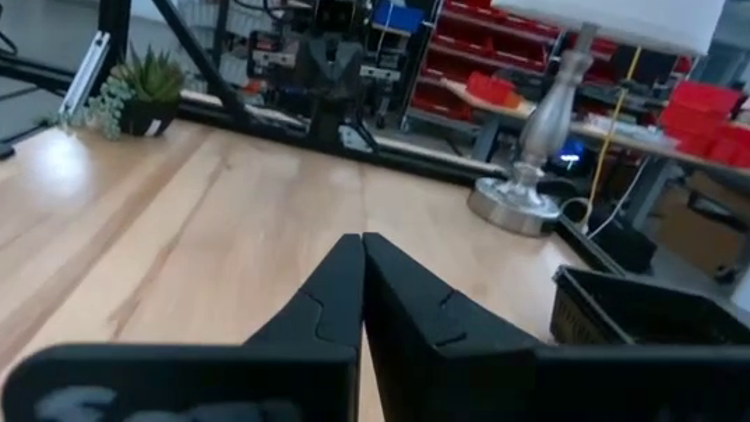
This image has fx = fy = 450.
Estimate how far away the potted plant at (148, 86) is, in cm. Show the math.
Actual span ≈ 13.1 cm
Edge pixels: (111, 137), (170, 57)
Apparent span = √((170 − 111)² + (137 − 57)²) = 99 px
Depth = focal length × actual span / apparent span = 450 × 13.1 / 99 = 59.5 cm
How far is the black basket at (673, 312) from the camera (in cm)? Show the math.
Actual span ≈ 16.0 cm
Edge pixels: (555, 305), (730, 308)
Apparent span = √((730 − 555)² + (308 − 305)²) = 175 px
Depth = focal length × actual span / apparent span = 450 × 16.0 / 175 = 41.1 cm
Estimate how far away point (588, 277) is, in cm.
40.3
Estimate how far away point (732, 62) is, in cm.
364.9
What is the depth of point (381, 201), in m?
0.623
